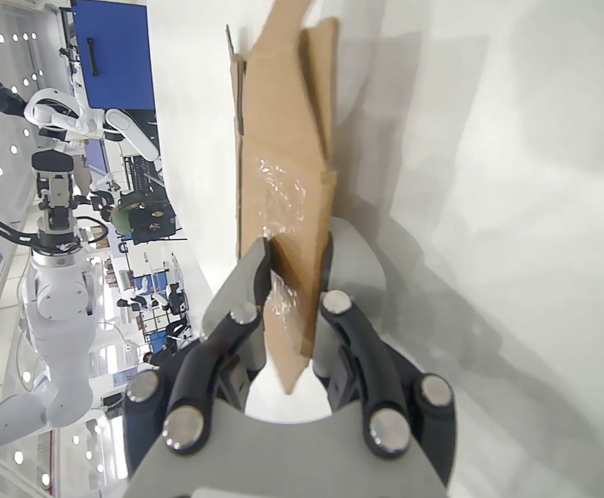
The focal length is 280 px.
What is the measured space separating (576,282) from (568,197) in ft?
0.065

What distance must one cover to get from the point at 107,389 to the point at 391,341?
535.8 centimetres

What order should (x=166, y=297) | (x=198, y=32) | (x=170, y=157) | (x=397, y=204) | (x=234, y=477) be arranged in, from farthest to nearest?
(x=166, y=297)
(x=170, y=157)
(x=198, y=32)
(x=397, y=204)
(x=234, y=477)

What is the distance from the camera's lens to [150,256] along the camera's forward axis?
4.806m

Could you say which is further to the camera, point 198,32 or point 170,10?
point 170,10

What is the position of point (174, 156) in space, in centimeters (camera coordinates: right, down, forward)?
(-20.7, -15.3, 44.1)

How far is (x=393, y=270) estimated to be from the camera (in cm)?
11.1

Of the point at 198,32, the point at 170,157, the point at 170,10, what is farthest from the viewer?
the point at 170,157

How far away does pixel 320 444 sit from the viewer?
5.8 cm

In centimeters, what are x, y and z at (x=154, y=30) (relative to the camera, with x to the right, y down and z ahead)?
(-24.6, -36.9, 42.7)

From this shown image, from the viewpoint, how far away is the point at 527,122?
0.068m

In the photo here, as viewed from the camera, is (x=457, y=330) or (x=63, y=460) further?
(x=63, y=460)

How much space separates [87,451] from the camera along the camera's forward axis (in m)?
3.830

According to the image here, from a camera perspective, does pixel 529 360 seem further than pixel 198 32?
No

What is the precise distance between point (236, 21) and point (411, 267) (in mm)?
198

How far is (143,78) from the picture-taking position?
113.5 cm

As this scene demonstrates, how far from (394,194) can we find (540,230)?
1.73 inches

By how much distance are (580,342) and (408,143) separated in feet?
0.232

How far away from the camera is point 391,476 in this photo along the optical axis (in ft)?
0.179

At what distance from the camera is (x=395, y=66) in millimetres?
93

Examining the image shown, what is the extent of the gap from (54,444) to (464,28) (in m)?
5.726

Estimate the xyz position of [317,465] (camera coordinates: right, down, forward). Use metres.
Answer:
(0.003, 0.043, 0.056)

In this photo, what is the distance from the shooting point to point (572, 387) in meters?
0.071
